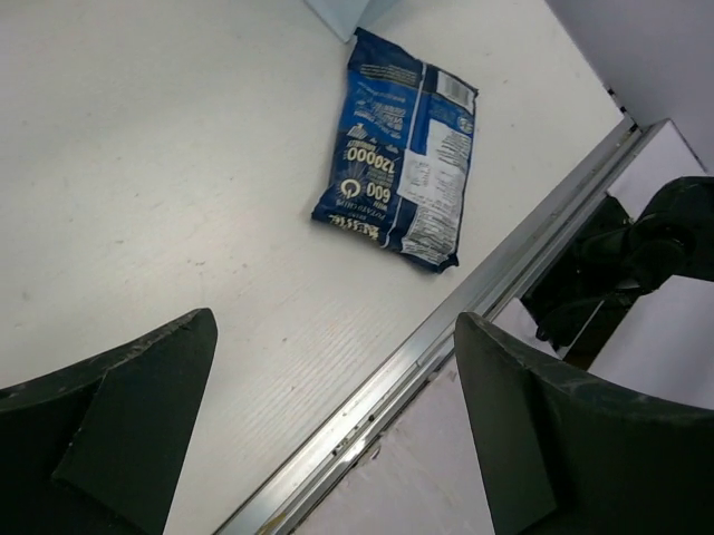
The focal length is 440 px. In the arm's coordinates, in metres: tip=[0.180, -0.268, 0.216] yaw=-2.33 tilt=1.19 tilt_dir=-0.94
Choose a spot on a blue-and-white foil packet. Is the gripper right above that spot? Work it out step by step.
Blue-and-white foil packet: at (405, 133)
Going straight down, the gripper lands at: (234, 358)
Offset right in the image ≈ 0.133 m
Offset up in the image ≈ 0.204 m
Image right, in the arm's axes = (cos(yaw), sin(yaw)) = (cos(-2.33), sin(-2.33)) = (-0.688, -0.725)
Image up, in the arm's axes = (-sin(yaw), cos(yaw)) = (0.725, -0.688)
Move = offset right · image right + offset up · image up = 0.133 · (-0.688, -0.725) + 0.204 · (0.725, -0.688) = (0.056, -0.237) m
Target = tip + move = (0.180, -0.268) + (0.056, -0.237) = (0.236, -0.505) m
Length of the move = √(0.056² + (-0.237)²) = 0.244 m
Lined up (within 0.02 m)? 0.244 ≥ 0.02, so no
